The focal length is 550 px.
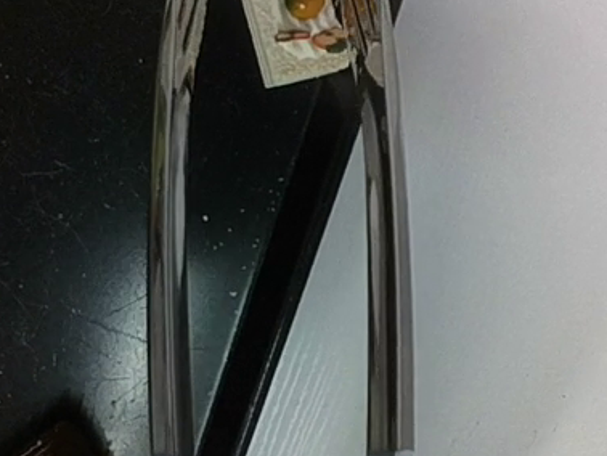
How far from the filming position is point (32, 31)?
194 mm

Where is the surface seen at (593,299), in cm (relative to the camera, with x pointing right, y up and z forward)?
(15.0, -3.5, 25.7)

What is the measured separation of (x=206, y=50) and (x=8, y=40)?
0.082 meters

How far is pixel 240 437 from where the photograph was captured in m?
0.217

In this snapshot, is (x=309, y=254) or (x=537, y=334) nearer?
(x=309, y=254)

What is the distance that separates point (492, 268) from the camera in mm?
244

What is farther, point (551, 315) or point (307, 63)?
point (551, 315)

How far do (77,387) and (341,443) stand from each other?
12.7 cm

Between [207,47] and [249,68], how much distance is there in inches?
0.73

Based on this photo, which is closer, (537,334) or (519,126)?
(519,126)

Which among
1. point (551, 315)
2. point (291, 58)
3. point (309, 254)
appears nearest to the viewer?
point (291, 58)

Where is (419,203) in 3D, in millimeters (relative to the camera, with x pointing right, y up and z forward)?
(50, 11, 233)

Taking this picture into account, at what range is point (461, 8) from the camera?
219mm

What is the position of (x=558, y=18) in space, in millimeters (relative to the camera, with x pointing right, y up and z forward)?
(117, 98, 225)

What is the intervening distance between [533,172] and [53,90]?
210 mm

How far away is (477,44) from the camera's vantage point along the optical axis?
0.223m

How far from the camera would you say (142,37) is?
0.203 metres

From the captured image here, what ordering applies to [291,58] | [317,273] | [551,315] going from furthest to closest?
[551,315] > [317,273] > [291,58]

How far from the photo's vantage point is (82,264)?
21.6cm

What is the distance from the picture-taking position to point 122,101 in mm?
206

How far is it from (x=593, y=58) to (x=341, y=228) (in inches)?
5.81

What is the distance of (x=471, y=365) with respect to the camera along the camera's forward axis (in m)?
0.253

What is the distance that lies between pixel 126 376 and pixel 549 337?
0.206 meters
